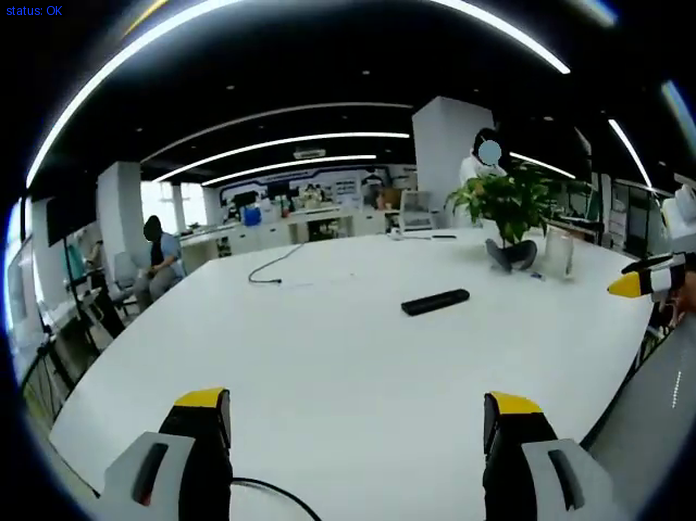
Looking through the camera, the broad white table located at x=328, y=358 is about 0.310 m away.
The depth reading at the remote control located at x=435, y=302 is 0.422 m.
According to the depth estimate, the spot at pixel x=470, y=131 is 2.357 m from the camera.
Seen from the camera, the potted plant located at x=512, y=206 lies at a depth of 0.559 m.
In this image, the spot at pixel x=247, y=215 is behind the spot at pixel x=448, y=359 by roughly 2.590 m.
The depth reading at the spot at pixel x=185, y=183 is 3.655 m.
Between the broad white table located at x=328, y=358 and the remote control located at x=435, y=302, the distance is 0.230 m.
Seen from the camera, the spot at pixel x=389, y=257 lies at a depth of 0.755 m.
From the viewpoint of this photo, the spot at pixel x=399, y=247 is 0.864 m away.
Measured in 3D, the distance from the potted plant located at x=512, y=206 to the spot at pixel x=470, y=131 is 2.700 m.
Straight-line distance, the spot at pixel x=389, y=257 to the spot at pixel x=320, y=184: 4.153 m.
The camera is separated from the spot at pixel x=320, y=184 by 4.370 m.
